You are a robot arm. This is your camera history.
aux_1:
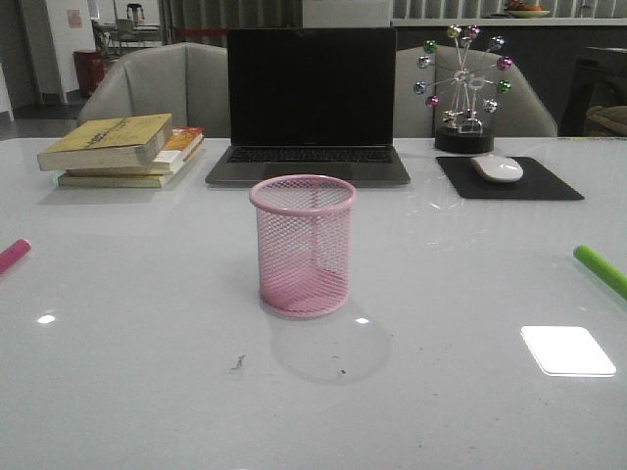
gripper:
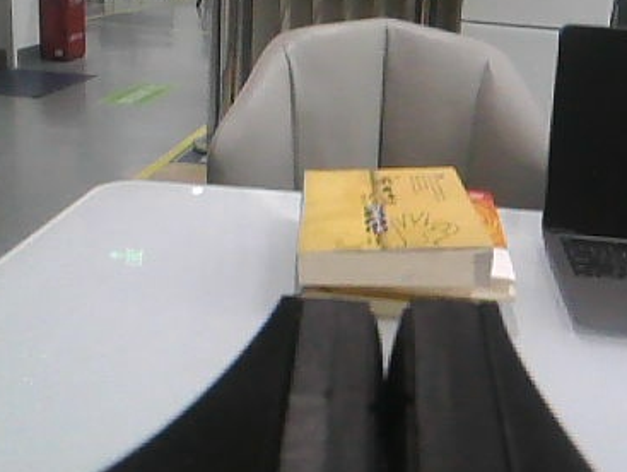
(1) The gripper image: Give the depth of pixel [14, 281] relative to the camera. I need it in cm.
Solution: 69.7 cm
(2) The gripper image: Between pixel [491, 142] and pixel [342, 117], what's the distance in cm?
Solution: 21.6 cm
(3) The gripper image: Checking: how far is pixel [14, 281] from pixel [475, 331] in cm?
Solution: 64.4 cm
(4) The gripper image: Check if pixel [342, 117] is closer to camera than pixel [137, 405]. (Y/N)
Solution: N
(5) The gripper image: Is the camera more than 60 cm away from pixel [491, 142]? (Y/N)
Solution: Y
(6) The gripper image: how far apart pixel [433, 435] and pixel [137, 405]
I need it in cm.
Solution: 46.3 cm
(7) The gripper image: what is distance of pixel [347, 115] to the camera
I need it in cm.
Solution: 119.7 cm
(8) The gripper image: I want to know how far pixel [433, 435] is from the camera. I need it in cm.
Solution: 8.6 cm
